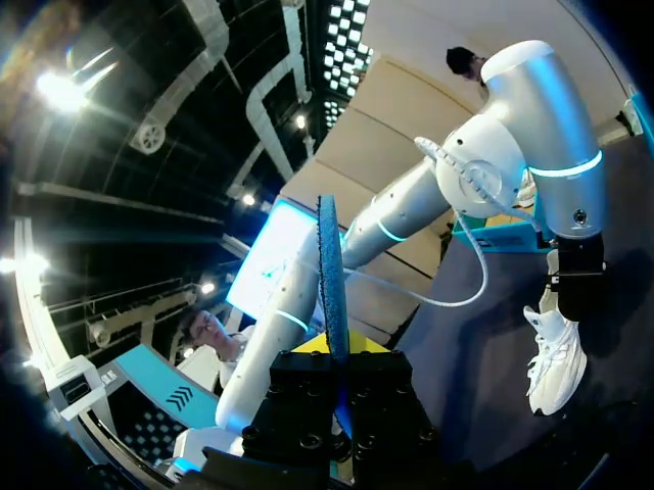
what depth is the point at 183,384 at
Give it in meters. Return JSON. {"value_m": 1.60}
I need to know which of the point at 280,227 and the point at 271,124 is farther from the camera. Return JSON. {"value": "point at 271,124"}
Could you estimate how far the point at 314,121 is from the camera? Give it in meters. Return JSON. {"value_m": 5.75}
Camera distance of the point at 246,321? Give it in meters. Return JSON. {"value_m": 2.13}
The point at 212,154 — depth? Give it in meters. Return JSON. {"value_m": 4.04}
Give me the depth of the point at 213,109. Give it in meters. Return JSON. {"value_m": 3.19}
The point at 314,121 from the point at 280,227, distance? Give it in meters. Return JSON. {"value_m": 5.46}
